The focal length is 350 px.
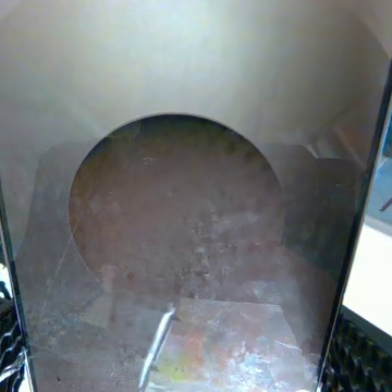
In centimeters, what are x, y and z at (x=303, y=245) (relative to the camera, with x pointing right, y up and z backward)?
(2.3, -1.1, -7.8)

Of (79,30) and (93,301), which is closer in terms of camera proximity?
(79,30)

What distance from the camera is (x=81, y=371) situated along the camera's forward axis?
0.090 m

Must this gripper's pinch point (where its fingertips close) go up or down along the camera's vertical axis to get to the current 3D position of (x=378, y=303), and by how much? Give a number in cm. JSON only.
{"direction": "down", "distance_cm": 29.0}

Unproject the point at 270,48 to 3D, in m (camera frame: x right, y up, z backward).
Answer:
(0.013, 0.026, -0.064)

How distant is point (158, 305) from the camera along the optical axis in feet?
0.273

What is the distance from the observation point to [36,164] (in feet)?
0.229

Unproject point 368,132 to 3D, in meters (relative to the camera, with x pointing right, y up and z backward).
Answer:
(0.033, 0.012, -0.069)

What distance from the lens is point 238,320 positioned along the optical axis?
0.085 metres

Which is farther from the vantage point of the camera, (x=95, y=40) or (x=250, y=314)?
(x=250, y=314)

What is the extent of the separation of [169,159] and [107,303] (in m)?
0.038

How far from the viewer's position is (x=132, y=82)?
6.5cm

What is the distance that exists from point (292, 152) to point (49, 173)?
0.160 ft

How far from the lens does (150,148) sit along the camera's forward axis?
0.229 ft

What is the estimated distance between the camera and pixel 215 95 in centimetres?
6.6

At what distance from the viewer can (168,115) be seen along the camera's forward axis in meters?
0.067

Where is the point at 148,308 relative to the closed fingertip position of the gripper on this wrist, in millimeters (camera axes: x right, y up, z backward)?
(-5, 7, 12)

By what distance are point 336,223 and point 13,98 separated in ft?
0.229

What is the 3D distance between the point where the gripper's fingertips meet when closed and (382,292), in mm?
1184

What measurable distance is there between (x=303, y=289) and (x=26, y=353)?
71mm

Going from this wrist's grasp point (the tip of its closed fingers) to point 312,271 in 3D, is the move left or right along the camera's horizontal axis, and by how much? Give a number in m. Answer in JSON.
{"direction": "right", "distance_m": 0.033}

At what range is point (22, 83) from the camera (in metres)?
0.064
